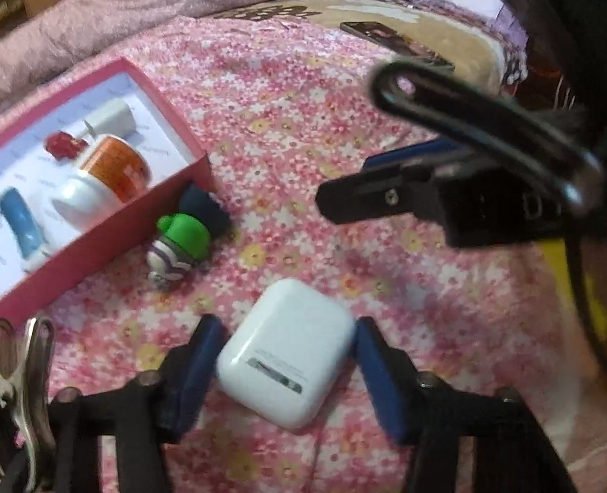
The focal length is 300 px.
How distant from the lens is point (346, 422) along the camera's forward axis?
103 mm

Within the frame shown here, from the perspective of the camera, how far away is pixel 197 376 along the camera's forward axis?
0.269 feet

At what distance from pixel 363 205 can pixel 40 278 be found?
0.144m

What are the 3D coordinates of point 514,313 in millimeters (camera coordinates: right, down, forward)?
(115, 36, 126)

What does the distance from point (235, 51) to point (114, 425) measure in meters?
0.254

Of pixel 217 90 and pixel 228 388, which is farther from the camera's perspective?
pixel 217 90

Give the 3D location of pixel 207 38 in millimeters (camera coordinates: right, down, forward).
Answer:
(-85, -193, 211)

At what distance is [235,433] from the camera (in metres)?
0.098

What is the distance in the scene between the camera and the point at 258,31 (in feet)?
0.882

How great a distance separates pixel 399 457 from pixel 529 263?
133mm

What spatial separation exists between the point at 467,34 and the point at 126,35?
73.5 cm

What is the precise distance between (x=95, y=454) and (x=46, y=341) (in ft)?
0.286

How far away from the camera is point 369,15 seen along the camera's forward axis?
15.47 inches

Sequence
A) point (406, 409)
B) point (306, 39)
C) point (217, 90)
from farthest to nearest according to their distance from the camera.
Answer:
point (306, 39)
point (217, 90)
point (406, 409)

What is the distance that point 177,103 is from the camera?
19.3cm

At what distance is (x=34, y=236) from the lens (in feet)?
0.370

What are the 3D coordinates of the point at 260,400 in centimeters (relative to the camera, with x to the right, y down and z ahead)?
(-1.4, 5.3, 9.1)

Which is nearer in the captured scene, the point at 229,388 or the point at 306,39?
the point at 229,388

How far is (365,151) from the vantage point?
17.6 centimetres

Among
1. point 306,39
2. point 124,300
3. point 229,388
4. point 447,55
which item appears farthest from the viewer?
point 447,55

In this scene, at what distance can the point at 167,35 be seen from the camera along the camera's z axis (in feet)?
1.160

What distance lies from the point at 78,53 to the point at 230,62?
0.573 meters
